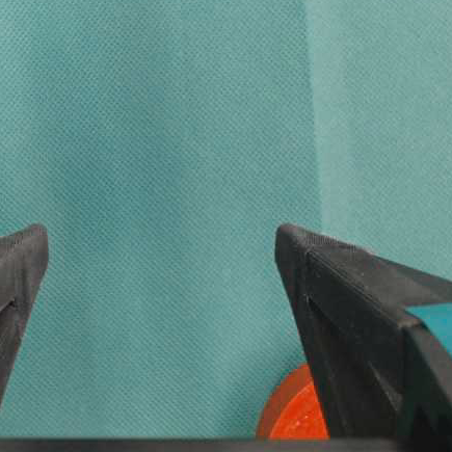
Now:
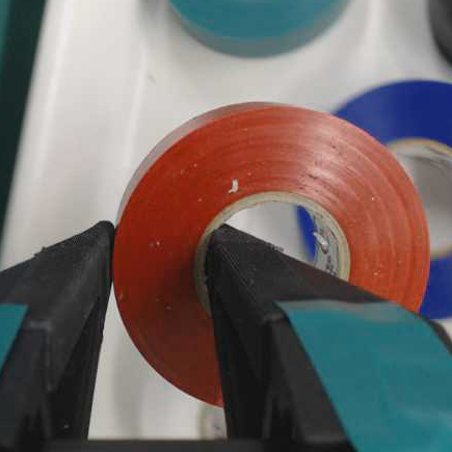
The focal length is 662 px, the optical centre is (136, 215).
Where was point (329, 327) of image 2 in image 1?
on the gripper
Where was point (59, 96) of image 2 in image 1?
out of view
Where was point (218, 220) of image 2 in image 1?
moved
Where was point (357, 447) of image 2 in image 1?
on the gripper
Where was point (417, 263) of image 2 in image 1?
out of view
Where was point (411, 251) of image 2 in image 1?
out of view
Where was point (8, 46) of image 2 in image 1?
out of view
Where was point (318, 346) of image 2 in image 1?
on the gripper
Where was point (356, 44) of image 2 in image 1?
out of view
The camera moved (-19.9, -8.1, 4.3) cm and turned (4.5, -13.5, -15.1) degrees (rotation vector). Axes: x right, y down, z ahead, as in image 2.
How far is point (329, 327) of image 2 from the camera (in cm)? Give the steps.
Same point in image 1: it moves with the camera, so can't triangulate
Depth ≈ 9.2 cm
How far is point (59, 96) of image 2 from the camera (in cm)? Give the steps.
Same point in image 1: out of view, so can't triangulate
Depth ≈ 21.1 cm
